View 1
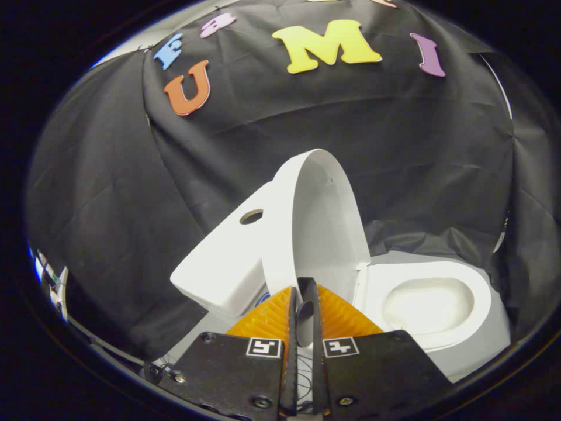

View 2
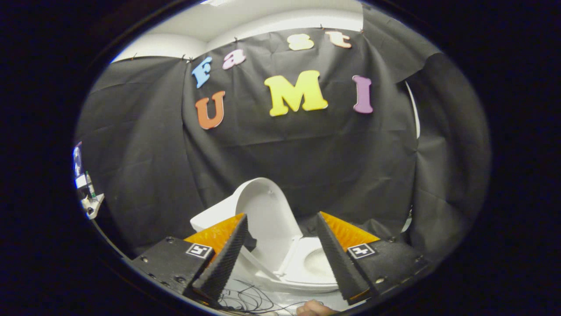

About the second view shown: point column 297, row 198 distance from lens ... 43 in
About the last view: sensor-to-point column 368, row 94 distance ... 29 in
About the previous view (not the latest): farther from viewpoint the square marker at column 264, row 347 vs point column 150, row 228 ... point column 150, row 228
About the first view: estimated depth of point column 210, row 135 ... 35 in
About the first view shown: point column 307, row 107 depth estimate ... 27 in
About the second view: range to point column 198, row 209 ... 45 in
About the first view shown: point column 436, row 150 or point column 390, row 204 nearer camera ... point column 436, row 150
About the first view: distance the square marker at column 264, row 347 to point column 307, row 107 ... 34 in
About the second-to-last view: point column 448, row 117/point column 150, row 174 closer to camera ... point column 448, row 117
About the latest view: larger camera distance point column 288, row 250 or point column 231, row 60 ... point column 231, row 60
